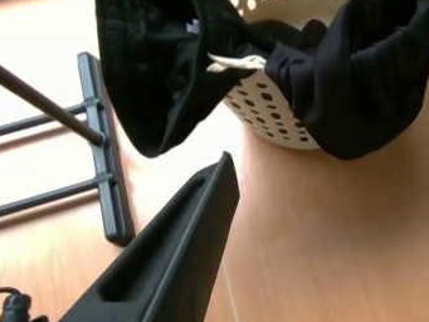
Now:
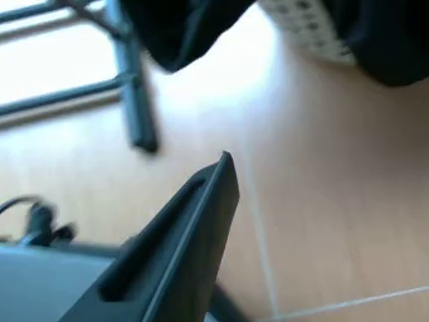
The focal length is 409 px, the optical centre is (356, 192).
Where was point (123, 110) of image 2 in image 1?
[100, 207]
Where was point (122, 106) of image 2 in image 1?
[99, 203]
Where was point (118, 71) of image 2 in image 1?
[97, 171]
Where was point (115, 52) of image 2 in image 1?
[94, 155]
